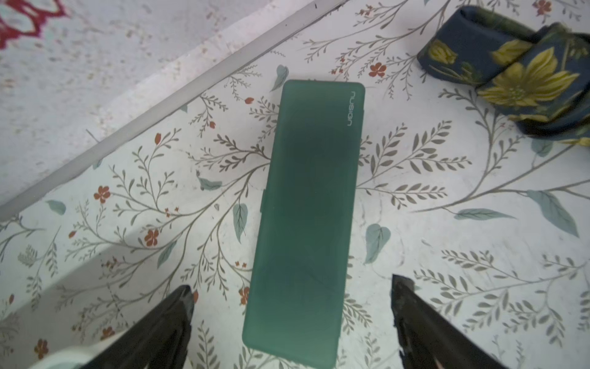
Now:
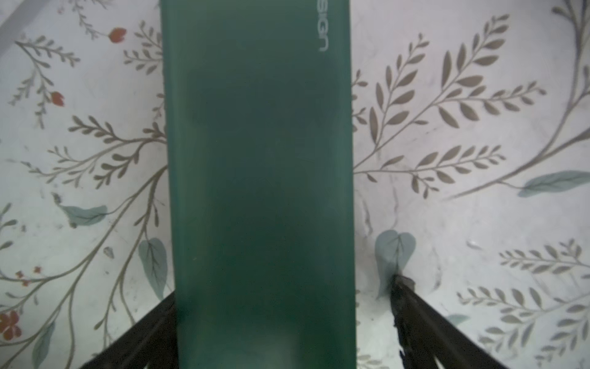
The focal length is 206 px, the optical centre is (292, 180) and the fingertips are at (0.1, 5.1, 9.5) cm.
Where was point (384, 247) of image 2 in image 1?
[371, 233]
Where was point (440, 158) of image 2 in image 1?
[409, 188]
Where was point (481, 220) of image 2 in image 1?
[431, 228]
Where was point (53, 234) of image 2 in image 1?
[190, 191]
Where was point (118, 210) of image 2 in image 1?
[227, 185]
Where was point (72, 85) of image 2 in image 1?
[221, 119]
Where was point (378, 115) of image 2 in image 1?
[376, 159]
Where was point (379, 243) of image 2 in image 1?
[368, 230]
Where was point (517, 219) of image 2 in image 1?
[453, 231]
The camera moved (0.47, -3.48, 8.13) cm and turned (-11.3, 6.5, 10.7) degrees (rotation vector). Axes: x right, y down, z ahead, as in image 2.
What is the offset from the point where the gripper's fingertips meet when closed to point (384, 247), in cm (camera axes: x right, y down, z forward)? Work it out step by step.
In image 1: (371, 233)
Lens distortion: small
With the camera's turn undone = (371, 233) rotated by (11.3, -6.5, -10.7) degrees = (348, 178)
Shift in y = 178 - 247 = -69 px
Pixels from centre = 178 - 180 = -2 px
Depth = (focal length * move down - pixels from centre * move ahead) / shift = (206 * (-3.48) - (-2) * 8.13) / (-69) = (-716.88 - (-16.26)) / (-69) = -700.62 / (-69) = 10.2 cm
Right of the camera ≈ 4.5 cm
Down from the camera ≈ 3.1 cm
Offset = (right, down, depth) - fingertips = (4.5, 3.1, 10.2) - (0.1, 5.1, 9.5) = (4.4, -2.0, 0.7) cm
Between the fingers? no
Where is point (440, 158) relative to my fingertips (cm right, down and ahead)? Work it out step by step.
In image 1: (409, 188)
Lens distortion: small
With the camera's turn undone = (409, 188) rotated by (11.3, -6.5, -10.7) degrees = (378, 129)
Shift in x = 378 - 440 = -62 px
Pixels from centre = 378 - 292 = 86 px
Depth = (focal length * move right - pixels from centre * move ahead) / shift = (206 * 0.47 - 86 * 8.13) / (-62) = (96.82 - 699.18) / (-62) = -602.36 / (-62) = 9.7 cm
Right of the camera = (x - centre x) * depth / focal length = (440 - 292) * 9.7 / 206 = 7.0 cm
Down from the camera = (y - centre y) * depth / focal length = (158 - 180) * 9.7 / 206 = -1.0 cm
Offset = (right, down, depth) - fingertips = (7.0, -1.0, 9.7) - (0.1, 5.1, 9.5) = (6.9, -6.1, 0.2) cm
Between the fingers? no
